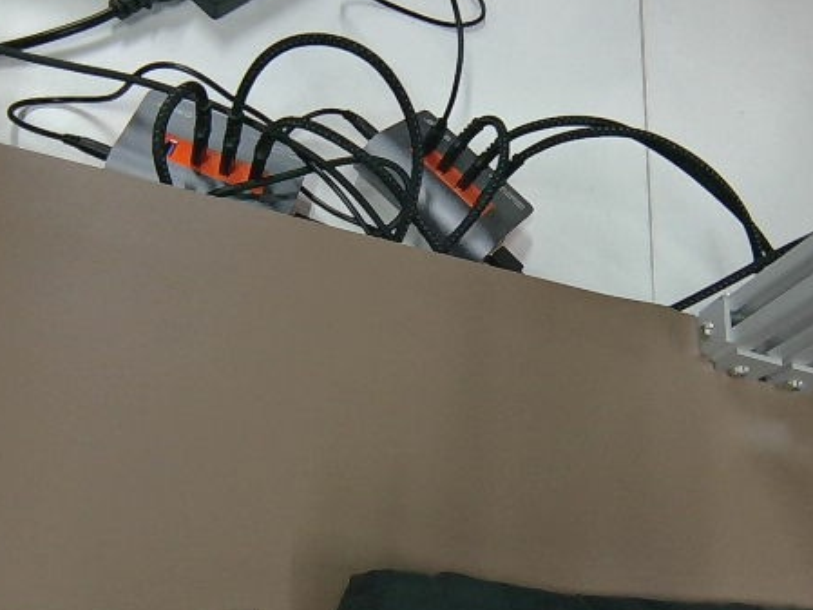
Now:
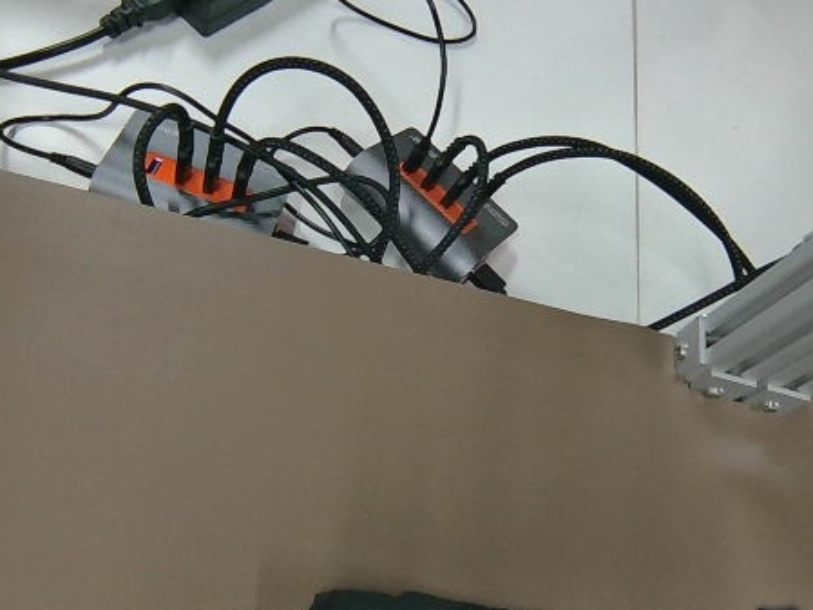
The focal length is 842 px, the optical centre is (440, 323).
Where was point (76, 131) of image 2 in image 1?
[87, 113]
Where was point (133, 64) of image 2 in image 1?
[142, 45]
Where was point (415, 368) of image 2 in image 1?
[442, 348]
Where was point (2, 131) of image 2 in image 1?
[12, 112]
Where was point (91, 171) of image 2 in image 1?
[106, 152]
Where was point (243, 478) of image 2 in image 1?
[274, 459]
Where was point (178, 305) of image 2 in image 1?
[203, 284]
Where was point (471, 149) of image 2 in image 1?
[490, 129]
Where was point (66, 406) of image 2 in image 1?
[93, 386]
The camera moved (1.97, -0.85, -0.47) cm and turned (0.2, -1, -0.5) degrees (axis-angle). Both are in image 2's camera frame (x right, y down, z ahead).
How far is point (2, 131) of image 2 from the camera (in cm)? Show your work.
Match in image 1: (12, 112)
Lens distortion: small
With the camera's turn undone = (12, 112) rotated by (-0.2, 1, 0.5) degrees = (33, 113)
Shift in x = 33 - 2 = 31 px
Pixels from centre = 33 - 440 = -407 px
Depth = (focal length * move right - pixels from centre * move ahead) / shift = (842 * 1.97 - (-407) * (-0.47)) / 31 = (1658.74 - 191.29) / 31 = 1467.45 / 31 = 47.3 cm
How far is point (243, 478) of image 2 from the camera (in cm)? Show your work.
Match in image 1: (274, 459)
Lens distortion: small
With the camera's turn undone = (274, 459) rotated by (-0.2, 1, 0.5) degrees = (288, 460)
Shift in x = 288 - 243 = 45 px
Pixels from centre = 288 - 440 = -152 px
Depth = (focal length * move right - pixels from centre * move ahead) / shift = (842 * 1.97 - (-152) * (-0.47)) / 45 = (1658.74 - 71.44) / 45 = 1587.3 / 45 = 35.3 cm
